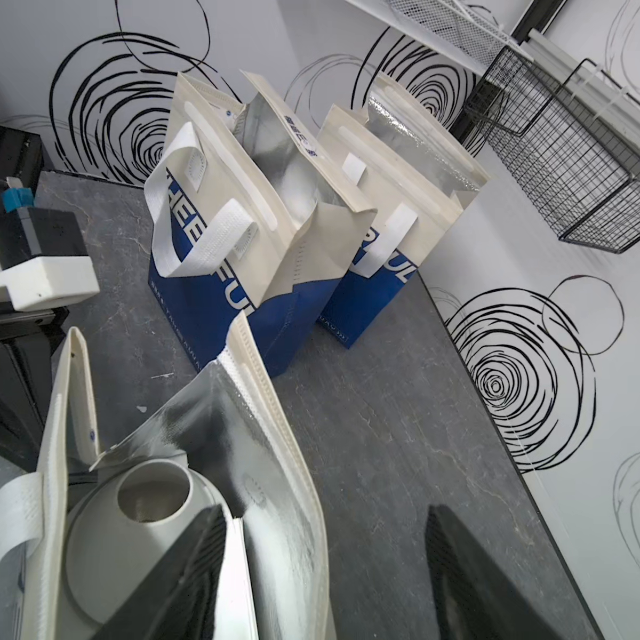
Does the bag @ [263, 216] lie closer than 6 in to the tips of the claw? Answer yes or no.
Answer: No
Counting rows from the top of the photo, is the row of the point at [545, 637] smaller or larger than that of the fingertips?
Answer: Larger
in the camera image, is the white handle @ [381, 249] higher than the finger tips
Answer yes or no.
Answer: Yes
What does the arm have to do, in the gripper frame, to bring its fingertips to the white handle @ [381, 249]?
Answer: Right by 2.5 in, down by 1.6 in and forward by 14.8 in
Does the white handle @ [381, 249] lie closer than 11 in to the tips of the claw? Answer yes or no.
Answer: No
